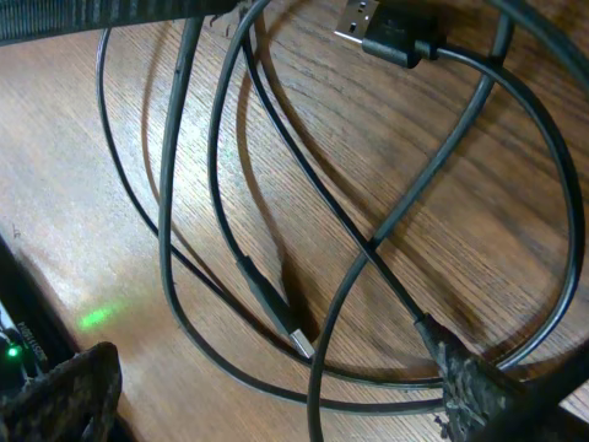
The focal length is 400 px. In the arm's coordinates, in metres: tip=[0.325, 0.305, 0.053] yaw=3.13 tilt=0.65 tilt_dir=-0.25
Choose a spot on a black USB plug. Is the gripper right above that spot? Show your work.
Black USB plug: pixel (396, 32)
Spot straight below the gripper: (385, 282)
Offset right in the picture: about 0.000 m
Offset up in the picture: about 0.079 m
Picture right, in the arm's axes = (cos(yaw), sin(yaw)) = (cos(3.13), sin(3.13)) = (-1.000, 0.012)
Picture up, in the arm's axes = (-sin(yaw), cos(yaw)) = (-0.012, -1.000)
Move = offset right * picture right + offset up * picture up = 0.000 * (-1.000, 0.012) + 0.079 * (-0.012, -1.000) = (-0.001, -0.079) m
Target = tip + move = (0.325, 0.305) + (-0.001, -0.079) = (0.324, 0.226) m
Length of the move = sqrt((-0.001)^2 + (-0.079)^2) = 0.079 m
Lined up (within 0.02 m)? 0.079 >= 0.02, so no
